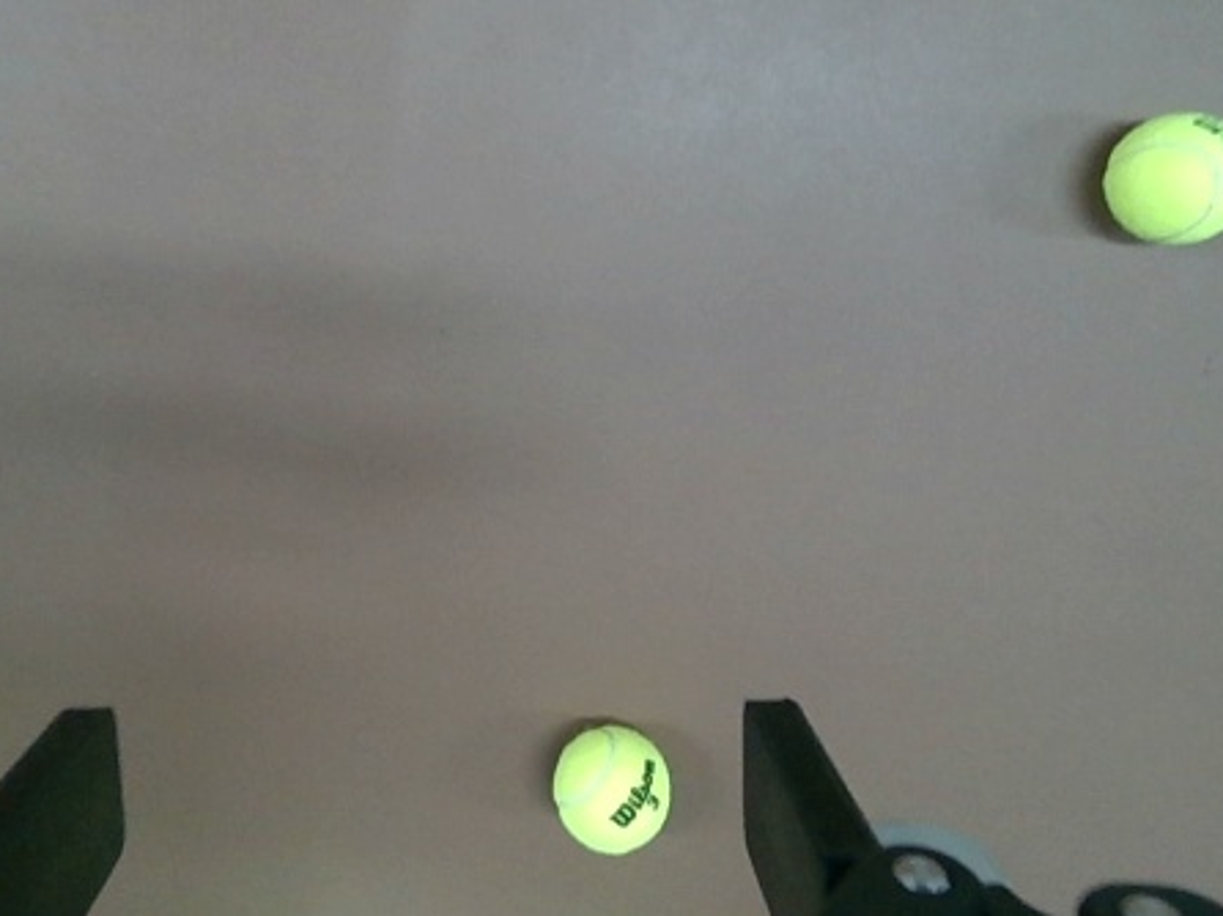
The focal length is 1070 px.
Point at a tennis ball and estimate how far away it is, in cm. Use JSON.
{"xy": [1183, 176], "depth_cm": 52.3}
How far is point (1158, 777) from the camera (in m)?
0.634
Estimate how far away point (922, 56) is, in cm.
57.3
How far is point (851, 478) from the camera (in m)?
0.614
